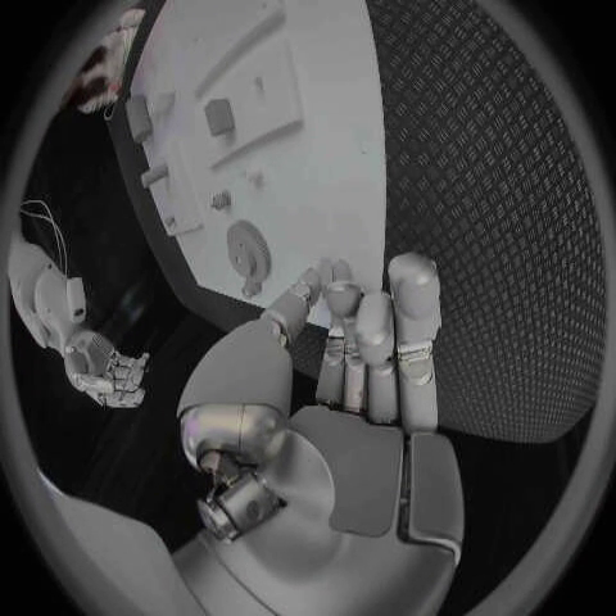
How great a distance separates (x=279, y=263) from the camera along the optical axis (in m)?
0.18

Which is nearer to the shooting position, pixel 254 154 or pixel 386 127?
pixel 386 127

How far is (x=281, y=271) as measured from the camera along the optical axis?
188 millimetres

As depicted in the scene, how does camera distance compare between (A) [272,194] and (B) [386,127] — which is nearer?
(B) [386,127]

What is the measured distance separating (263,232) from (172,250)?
35.9 cm

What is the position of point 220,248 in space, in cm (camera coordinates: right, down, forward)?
(-12.8, -6.9, 22.5)

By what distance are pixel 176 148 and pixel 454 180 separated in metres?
0.28

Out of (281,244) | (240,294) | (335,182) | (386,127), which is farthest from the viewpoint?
(240,294)

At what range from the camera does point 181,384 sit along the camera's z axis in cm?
57.1

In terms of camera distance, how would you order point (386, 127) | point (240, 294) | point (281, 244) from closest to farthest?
point (386, 127) → point (281, 244) → point (240, 294)

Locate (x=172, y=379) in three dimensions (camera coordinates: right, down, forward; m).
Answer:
(-0.595, 0.243, 0.598)

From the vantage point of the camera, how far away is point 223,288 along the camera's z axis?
29.2 cm

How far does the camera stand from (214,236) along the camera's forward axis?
0.21 meters

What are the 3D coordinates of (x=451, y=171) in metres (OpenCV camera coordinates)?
(0.084, -0.066, 0.072)

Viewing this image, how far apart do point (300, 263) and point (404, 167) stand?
0.11m

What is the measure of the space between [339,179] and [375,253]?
51mm

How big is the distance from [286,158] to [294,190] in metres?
0.02

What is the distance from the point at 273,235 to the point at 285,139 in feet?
0.24

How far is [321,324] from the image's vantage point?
20.5cm

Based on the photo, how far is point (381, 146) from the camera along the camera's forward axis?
0.08 m

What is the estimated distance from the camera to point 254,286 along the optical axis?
0.698ft

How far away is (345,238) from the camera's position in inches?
5.12

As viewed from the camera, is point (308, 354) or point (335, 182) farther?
point (308, 354)
